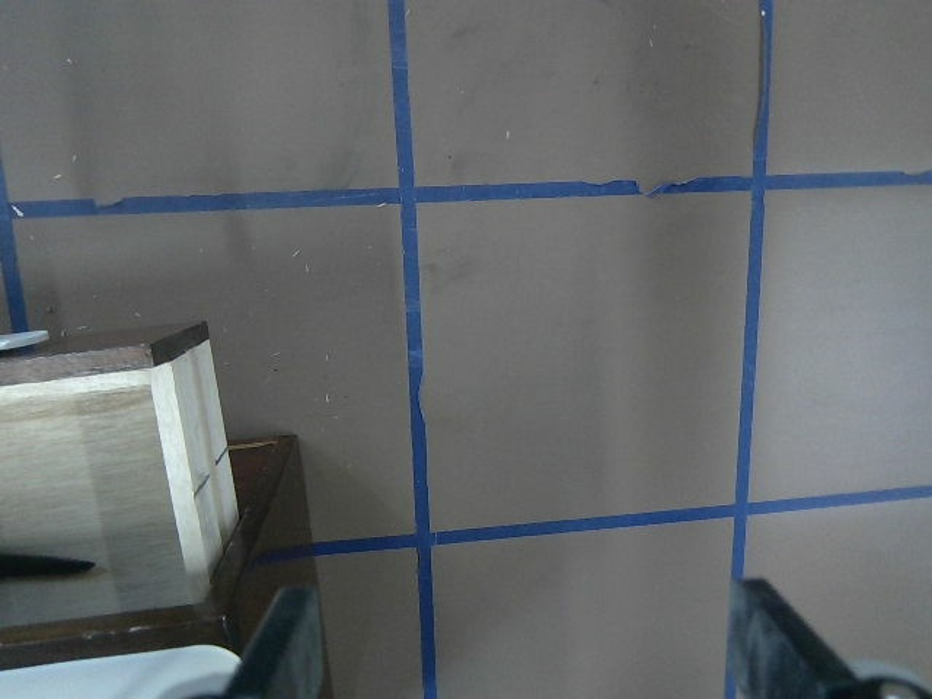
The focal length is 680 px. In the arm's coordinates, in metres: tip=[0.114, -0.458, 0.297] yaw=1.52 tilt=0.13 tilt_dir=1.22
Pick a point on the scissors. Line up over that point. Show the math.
Scissors: at (15, 564)
Going straight down, the gripper lands at: (433, 374)
Gap right in the picture ≈ -0.210 m
Gap up in the picture ≈ -0.061 m
Picture right, in the arm's axes = (cos(yaw), sin(yaw)) = (cos(1.52), sin(1.52)) = (0.051, 0.999)
Picture up, in the arm's axes = (-sin(yaw), cos(yaw)) = (-0.999, 0.051)
Move = gap right · picture right + gap up · picture up = -0.210 · (0.051, 0.999) + (-0.061) · (-0.999, 0.051) = (0.050, -0.213) m
Goal = tip + move = (0.114, -0.458) + (0.050, -0.213) = (0.164, -0.671) m
Length of the move = √(0.050² + (-0.213)²) = 0.219 m
Lined up already (within 0.02 m)? 0.219 ≥ 0.02, so no
